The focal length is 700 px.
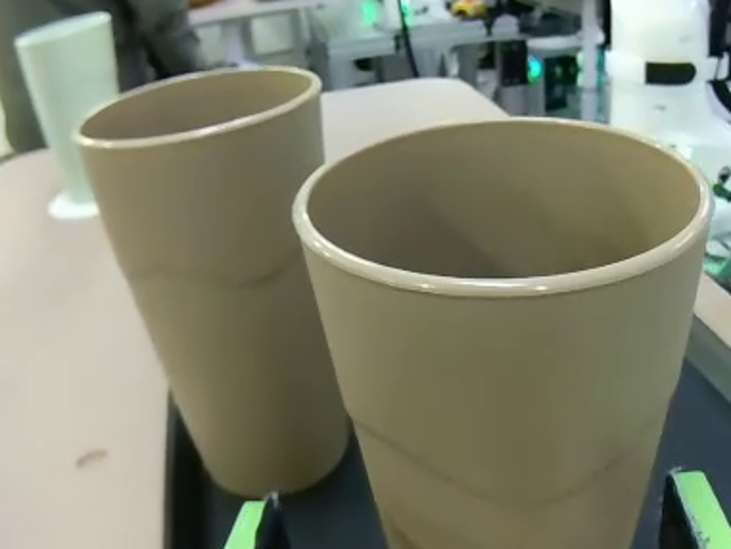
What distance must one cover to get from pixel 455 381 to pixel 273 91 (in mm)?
168

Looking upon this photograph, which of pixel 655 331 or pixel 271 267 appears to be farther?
pixel 271 267

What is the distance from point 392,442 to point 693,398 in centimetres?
21.5

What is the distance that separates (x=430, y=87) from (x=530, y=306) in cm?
70.6

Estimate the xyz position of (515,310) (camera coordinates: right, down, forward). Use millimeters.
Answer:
(24, 6, 109)

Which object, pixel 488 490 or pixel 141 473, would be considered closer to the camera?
pixel 488 490

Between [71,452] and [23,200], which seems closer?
[71,452]

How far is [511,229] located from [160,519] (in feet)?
0.62

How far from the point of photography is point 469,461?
0.431ft

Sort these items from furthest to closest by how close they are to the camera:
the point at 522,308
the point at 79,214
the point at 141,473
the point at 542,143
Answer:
1. the point at 79,214
2. the point at 141,473
3. the point at 542,143
4. the point at 522,308

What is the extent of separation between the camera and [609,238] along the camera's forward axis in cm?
16.4

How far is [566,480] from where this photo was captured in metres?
0.13

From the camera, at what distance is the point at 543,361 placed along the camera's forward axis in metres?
0.11

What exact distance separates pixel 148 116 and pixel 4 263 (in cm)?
29.7

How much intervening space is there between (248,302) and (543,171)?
10.5 centimetres

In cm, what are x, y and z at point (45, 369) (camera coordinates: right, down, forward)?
(-18.1, 5.3, 36.2)

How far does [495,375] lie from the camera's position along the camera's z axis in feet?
0.38

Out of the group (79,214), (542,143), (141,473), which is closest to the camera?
(542,143)

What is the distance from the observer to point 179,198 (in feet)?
0.65

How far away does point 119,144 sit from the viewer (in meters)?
0.19

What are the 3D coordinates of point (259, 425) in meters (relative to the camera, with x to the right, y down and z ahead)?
(-0.040, 0.056, 0.253)

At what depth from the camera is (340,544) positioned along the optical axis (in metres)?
0.25

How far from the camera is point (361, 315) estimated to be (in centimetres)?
12.4
